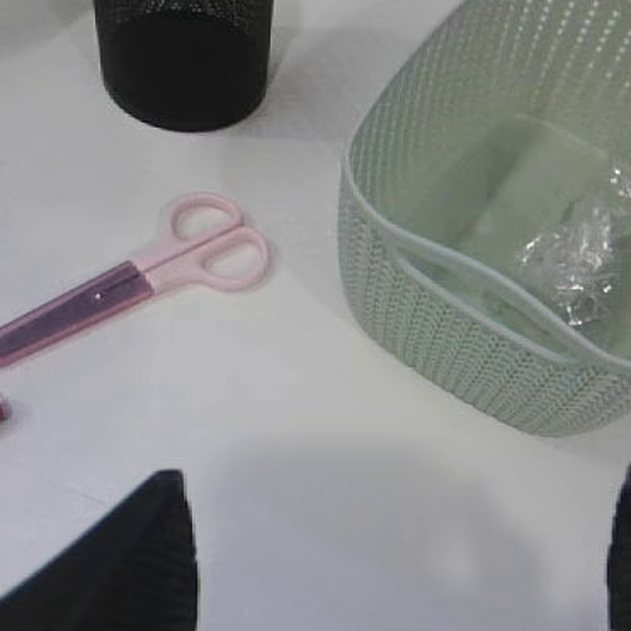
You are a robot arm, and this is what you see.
Input: Advance the TCP 300 mm along its approach direction: would it remain short of the basket at (439,324)?
Output: no
Input: Along the line the hand is pointing, how far ahead of the fingertips does the plastic sheet at (585,255) lie?
Output: 231 mm
Input: Gripper aimed at the plastic sheet at (585,255), within 40 mm?
Output: no
Input: I need to line up with the basket at (439,324). How far sideways?
Output: right: 18 mm
